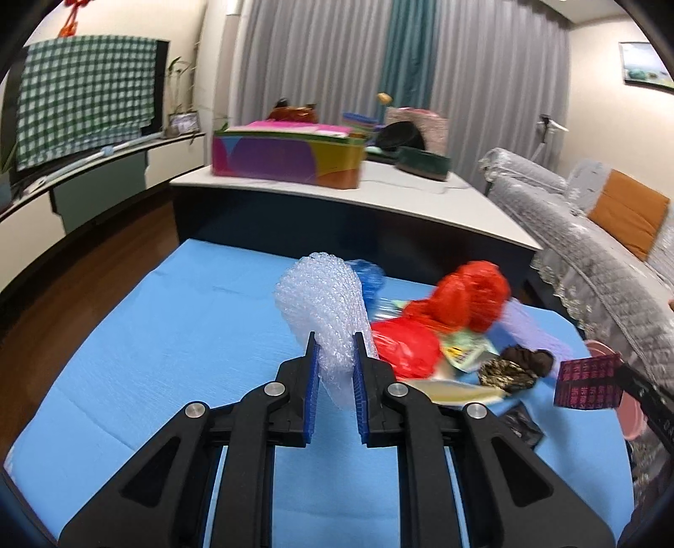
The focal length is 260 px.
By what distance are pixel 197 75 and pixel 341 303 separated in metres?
2.114

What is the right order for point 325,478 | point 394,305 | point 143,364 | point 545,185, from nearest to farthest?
point 325,478 < point 143,364 < point 394,305 < point 545,185

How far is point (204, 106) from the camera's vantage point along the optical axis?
1377 millimetres

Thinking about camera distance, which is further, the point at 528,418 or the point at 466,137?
the point at 466,137

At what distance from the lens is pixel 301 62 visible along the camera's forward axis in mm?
1559

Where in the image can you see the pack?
(588, 382)

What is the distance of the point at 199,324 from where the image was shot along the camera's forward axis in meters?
0.242

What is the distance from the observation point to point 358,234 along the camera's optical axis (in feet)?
1.109

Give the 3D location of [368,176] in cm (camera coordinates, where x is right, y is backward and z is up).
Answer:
(5.9, -46.0, 18.5)

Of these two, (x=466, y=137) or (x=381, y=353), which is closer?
(x=381, y=353)

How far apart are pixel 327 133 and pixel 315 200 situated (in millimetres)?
121

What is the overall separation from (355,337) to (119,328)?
269 millimetres

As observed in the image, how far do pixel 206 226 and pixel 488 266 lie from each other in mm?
394

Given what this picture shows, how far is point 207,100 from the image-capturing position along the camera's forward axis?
1.355 metres

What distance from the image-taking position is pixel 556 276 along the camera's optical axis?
0.733 m

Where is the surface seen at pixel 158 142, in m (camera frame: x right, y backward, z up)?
(-0.996, -1.052, 0.737)

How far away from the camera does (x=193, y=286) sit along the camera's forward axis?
28.9 cm

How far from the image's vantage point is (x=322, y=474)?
144 millimetres

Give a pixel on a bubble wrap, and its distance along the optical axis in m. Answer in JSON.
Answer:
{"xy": [324, 299], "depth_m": 0.133}
